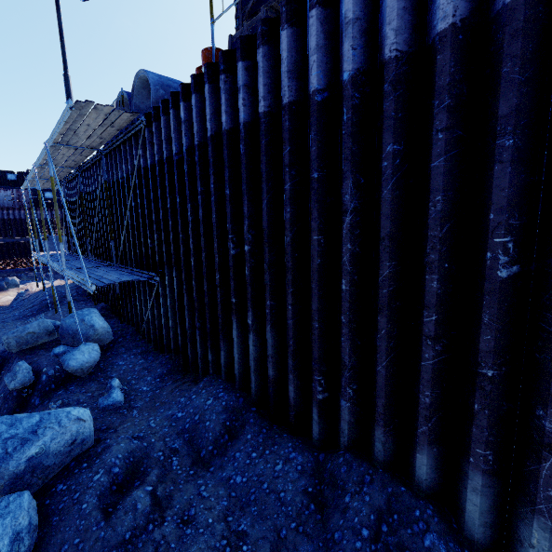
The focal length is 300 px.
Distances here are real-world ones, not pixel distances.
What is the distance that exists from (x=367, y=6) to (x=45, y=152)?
10.7 meters

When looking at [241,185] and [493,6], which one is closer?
[493,6]

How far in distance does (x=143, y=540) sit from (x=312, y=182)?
495 centimetres

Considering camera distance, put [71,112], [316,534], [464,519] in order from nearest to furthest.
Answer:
[464,519] < [316,534] < [71,112]

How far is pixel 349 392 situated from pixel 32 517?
14.9 feet

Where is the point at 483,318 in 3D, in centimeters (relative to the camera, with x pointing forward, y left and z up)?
(267, -187, -38)

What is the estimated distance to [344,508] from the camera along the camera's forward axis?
3509 millimetres

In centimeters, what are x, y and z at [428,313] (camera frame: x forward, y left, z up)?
(302, -155, -37)

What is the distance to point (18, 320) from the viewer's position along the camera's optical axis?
13.8 meters

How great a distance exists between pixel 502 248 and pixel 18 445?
6.71m

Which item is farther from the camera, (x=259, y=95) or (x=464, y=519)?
(x=259, y=95)

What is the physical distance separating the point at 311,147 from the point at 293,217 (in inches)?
37.3

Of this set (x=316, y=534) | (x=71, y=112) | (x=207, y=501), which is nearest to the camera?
(x=316, y=534)

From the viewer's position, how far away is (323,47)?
355 cm

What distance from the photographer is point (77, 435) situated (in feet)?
16.7

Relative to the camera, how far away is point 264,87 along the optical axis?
4.30 m

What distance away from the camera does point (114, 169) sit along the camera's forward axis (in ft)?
32.2

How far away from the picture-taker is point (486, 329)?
267 centimetres

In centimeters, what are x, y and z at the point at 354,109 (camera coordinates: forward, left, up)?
(334, -88, 189)

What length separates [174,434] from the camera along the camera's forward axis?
5401mm

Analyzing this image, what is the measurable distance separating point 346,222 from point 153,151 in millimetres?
6187

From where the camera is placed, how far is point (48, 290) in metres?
15.8

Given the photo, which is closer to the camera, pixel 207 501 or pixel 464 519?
pixel 464 519
